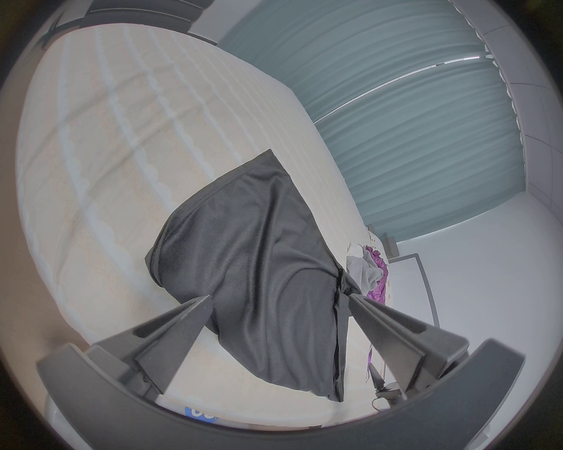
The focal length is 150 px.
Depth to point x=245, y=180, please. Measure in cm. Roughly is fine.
Roughly 25 cm

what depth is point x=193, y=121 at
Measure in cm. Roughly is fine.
Roughly 20 cm

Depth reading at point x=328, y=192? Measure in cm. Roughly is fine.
Roughly 65 cm

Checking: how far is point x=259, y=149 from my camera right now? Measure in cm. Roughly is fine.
Roughly 32 cm

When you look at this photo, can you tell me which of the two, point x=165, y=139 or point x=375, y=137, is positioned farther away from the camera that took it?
Point x=375, y=137

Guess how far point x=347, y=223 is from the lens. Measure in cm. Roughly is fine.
Roughly 76 cm

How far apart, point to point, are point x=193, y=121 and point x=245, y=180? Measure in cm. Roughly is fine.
Roughly 14 cm

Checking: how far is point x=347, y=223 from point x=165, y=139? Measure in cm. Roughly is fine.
Roughly 80 cm

